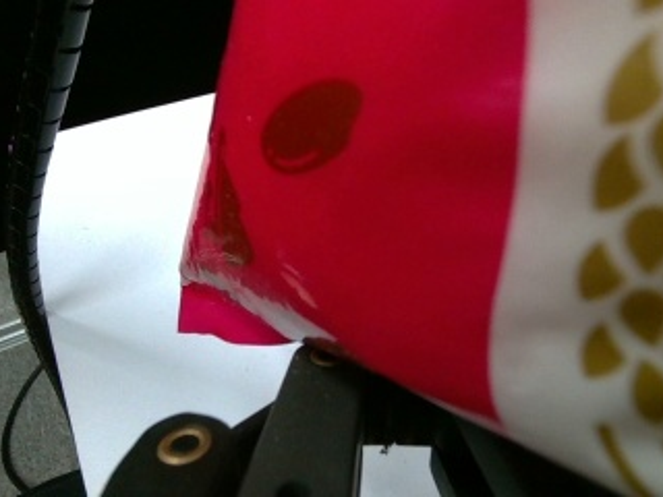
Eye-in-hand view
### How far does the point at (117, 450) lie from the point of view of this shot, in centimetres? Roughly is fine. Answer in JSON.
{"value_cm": 17}

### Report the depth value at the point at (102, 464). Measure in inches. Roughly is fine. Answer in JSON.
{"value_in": 7}

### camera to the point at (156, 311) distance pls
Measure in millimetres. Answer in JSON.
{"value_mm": 219}

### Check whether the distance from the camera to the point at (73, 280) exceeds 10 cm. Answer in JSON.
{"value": true}

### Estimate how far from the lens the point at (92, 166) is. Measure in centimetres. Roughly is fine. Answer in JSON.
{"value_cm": 32}

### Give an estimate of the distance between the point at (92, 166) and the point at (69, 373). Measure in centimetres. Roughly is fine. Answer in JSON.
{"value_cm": 18}

